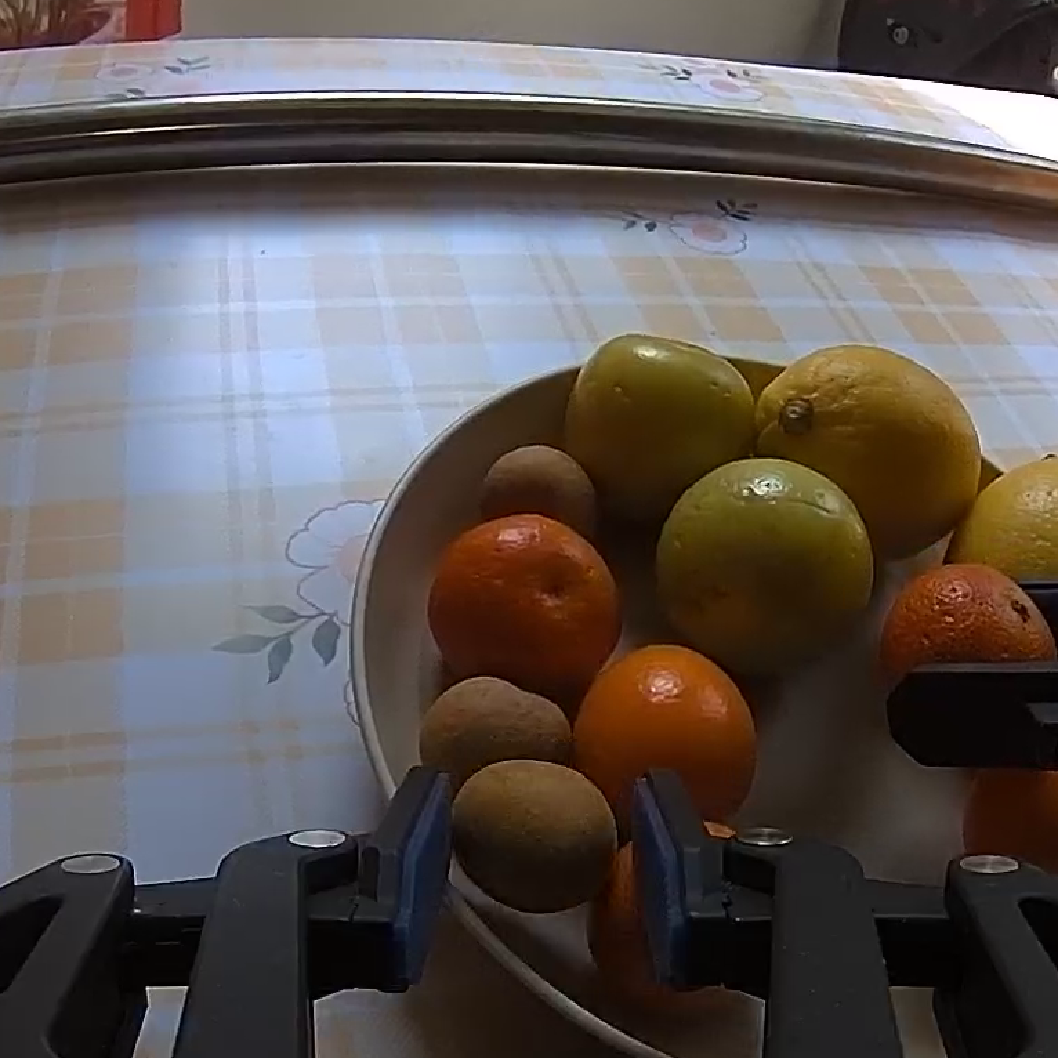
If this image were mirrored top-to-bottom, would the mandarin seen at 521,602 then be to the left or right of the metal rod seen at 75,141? right
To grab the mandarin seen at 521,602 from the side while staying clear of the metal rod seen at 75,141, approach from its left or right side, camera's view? right
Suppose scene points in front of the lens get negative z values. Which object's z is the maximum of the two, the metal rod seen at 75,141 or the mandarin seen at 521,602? the mandarin
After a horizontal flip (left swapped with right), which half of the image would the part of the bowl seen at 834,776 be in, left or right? left
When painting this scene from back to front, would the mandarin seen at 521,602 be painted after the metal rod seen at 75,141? yes
